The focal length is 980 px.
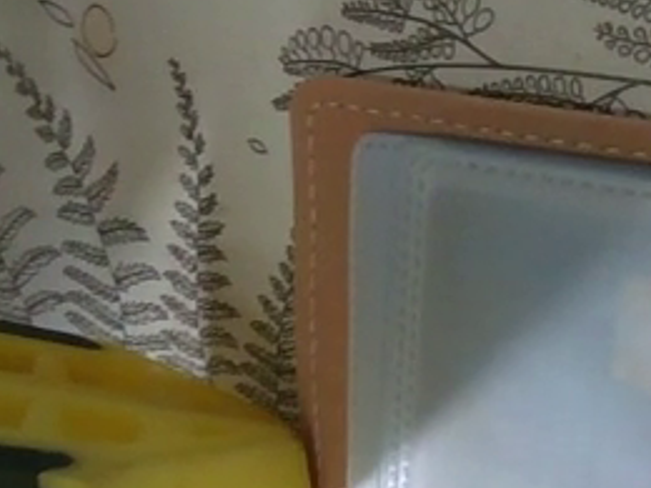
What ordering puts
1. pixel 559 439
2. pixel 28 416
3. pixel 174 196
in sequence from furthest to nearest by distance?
pixel 174 196
pixel 28 416
pixel 559 439

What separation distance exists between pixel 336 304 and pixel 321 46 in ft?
0.104

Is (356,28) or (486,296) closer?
(486,296)

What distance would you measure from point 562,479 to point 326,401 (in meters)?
0.042

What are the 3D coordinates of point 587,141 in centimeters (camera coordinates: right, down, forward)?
(2.7, -1.1, 10.1)

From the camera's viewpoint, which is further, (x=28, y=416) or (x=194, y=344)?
(x=194, y=344)

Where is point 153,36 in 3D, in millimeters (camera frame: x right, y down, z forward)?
(-23, -28, 145)

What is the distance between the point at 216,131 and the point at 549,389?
0.213 feet

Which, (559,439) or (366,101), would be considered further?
(366,101)

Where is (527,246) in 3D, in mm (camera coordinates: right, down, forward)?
(20, 0, 95)

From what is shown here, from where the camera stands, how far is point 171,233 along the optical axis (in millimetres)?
151

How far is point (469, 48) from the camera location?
0.365 ft

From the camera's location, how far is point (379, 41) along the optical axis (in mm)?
119

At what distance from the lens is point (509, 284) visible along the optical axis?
97 millimetres

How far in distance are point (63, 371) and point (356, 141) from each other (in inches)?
2.05

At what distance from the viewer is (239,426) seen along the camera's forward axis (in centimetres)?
13.1

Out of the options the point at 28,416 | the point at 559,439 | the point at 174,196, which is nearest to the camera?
the point at 559,439

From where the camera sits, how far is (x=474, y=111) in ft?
0.362

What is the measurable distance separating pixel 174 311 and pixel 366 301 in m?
0.051

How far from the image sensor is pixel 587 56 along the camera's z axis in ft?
0.335

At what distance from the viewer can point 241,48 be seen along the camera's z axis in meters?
0.134

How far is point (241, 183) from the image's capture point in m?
0.139
